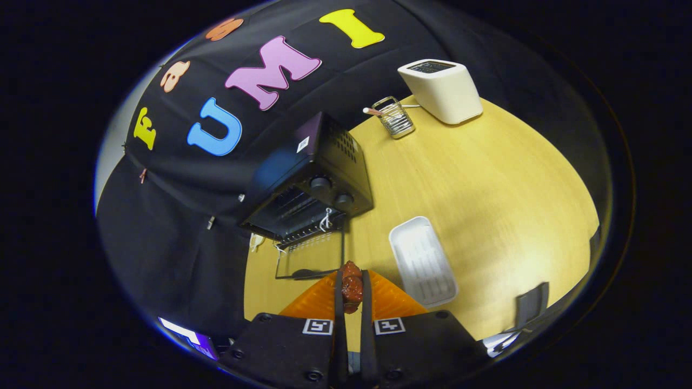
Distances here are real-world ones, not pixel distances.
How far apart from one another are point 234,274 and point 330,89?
131.5cm

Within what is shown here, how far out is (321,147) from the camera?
0.955 feet

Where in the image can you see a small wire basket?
(396, 118)

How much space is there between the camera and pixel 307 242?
47.7cm

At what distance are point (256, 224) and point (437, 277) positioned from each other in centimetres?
44.7

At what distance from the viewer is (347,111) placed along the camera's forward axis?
68.0cm

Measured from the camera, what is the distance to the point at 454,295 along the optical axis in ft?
0.617

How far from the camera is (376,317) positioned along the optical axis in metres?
0.072

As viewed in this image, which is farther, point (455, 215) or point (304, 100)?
point (304, 100)

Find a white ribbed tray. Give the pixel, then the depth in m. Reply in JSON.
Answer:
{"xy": [423, 260], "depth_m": 0.248}

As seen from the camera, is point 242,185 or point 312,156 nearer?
point 312,156

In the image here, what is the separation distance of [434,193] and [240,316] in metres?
1.338

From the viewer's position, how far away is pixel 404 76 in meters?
0.350

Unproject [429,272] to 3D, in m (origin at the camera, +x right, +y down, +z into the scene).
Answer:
(0.120, 0.124, 0.232)

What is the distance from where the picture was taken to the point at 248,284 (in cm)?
62.7

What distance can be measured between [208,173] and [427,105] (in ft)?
3.616

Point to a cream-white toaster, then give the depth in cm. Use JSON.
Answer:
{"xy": [442, 89], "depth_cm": 25.5}

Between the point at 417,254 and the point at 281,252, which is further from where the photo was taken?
the point at 281,252

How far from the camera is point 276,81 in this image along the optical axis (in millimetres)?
515

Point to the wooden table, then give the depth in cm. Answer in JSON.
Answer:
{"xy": [486, 178], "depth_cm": 24.6}

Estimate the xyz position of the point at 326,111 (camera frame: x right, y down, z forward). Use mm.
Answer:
(-107, -449, 668)
